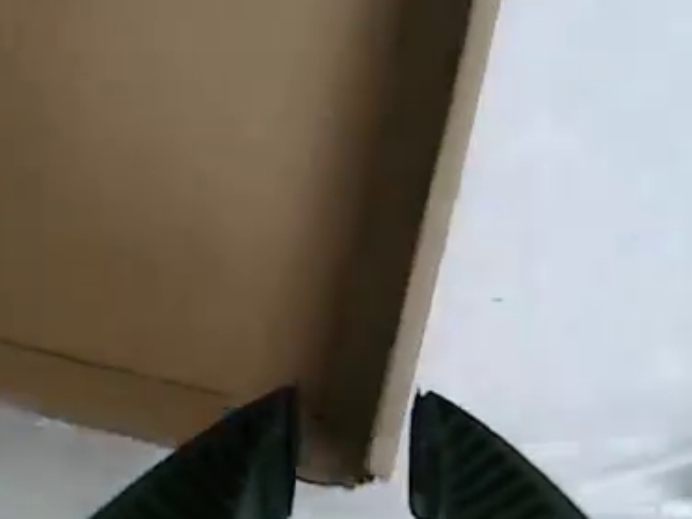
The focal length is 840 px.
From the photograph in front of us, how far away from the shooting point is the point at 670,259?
0.662 feet

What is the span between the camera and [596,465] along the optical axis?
0.198m

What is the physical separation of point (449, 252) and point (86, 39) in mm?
111

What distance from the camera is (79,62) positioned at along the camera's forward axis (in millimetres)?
227

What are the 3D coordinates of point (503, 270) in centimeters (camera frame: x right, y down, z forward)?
(3.9, 0.3, 20.8)

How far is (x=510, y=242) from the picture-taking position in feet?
0.683

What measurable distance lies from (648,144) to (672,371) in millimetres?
55

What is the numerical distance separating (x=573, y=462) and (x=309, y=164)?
9.8 centimetres

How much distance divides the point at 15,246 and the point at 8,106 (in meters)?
0.037

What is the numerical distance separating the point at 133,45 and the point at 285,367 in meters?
0.094

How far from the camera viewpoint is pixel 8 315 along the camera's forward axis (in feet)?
0.722

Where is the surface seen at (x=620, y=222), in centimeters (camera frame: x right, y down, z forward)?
(6.7, -0.9, 20.5)

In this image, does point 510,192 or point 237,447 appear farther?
point 510,192

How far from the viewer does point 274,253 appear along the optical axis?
0.698 feet

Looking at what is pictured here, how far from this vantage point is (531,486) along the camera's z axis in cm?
11.1

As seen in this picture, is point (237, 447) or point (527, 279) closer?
point (237, 447)

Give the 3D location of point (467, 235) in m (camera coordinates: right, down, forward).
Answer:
(0.031, -0.006, 0.210)

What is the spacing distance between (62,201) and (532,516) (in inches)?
6.30

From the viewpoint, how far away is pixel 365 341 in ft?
0.677

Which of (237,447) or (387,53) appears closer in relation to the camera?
(237,447)

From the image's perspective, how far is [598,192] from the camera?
20.7cm
